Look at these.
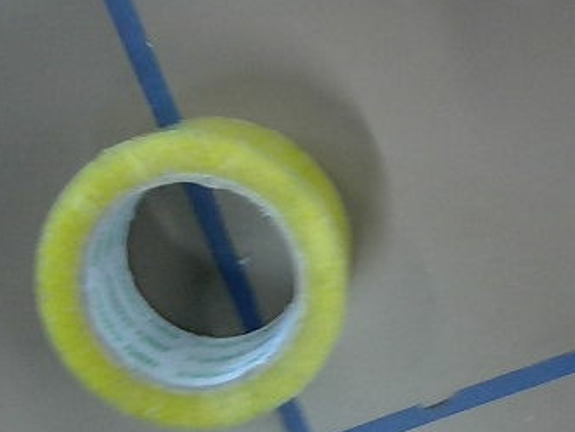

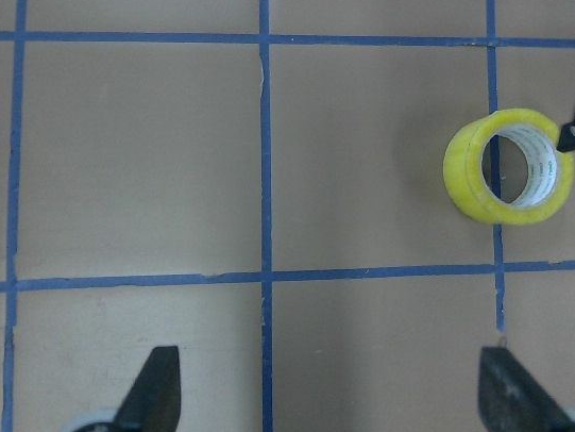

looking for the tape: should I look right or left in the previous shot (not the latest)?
Left
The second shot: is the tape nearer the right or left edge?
Right
